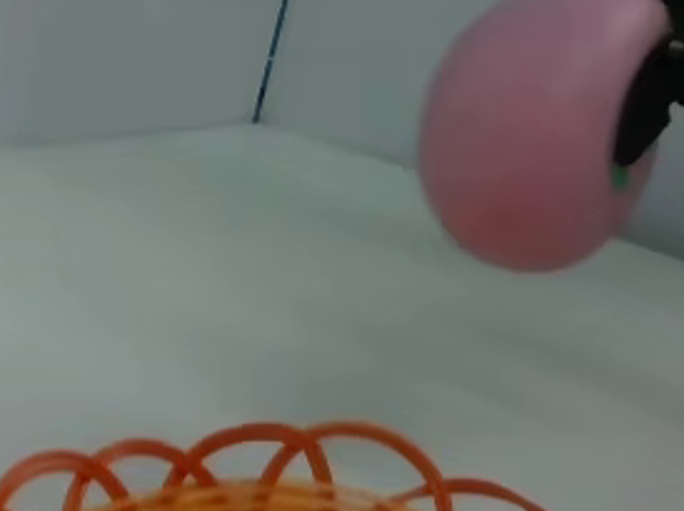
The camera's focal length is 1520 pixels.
Depth estimate for the spot at 662,347, please. Answer in a sentence.

The spot at 662,347 sits 62.5 centimetres from the camera.

Along the optical axis, what's the offset from the spot at 213,405 to the spot at 373,130? Answer in a sentence.

From the camera, the spot at 373,130 is more distant than the spot at 213,405 by 39.4 centimetres.

How far is the spot at 627,405 from me, looking through this camera? Answer in a sentence.

From the viewpoint of this photo, the spot at 627,405 is 54.6 centimetres away.

In terms of depth, which comes first from the camera: the spot at 240,355 or the spot at 223,487? Answer in a sentence.

The nearer to the camera, of the spot at 240,355 and the spot at 223,487, is the spot at 223,487.

